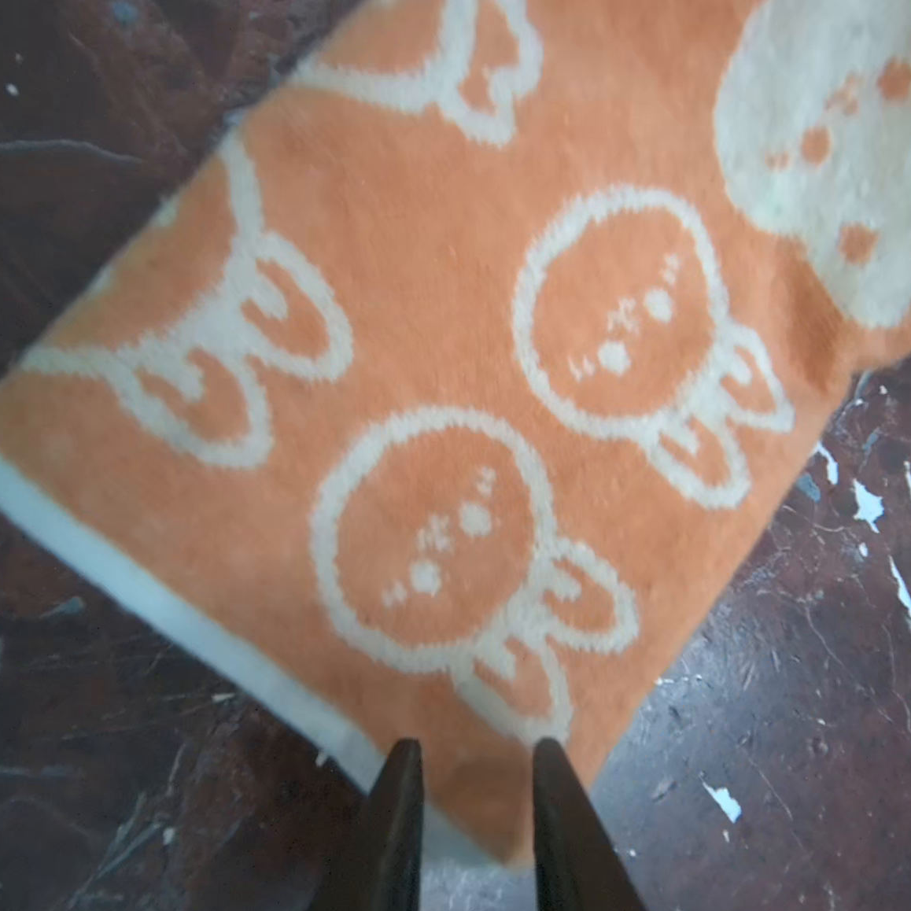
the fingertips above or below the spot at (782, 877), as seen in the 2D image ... Above
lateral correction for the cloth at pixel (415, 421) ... Left
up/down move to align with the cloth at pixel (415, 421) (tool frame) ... 5 cm up
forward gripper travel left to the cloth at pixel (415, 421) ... 4 cm
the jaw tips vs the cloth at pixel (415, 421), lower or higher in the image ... Lower
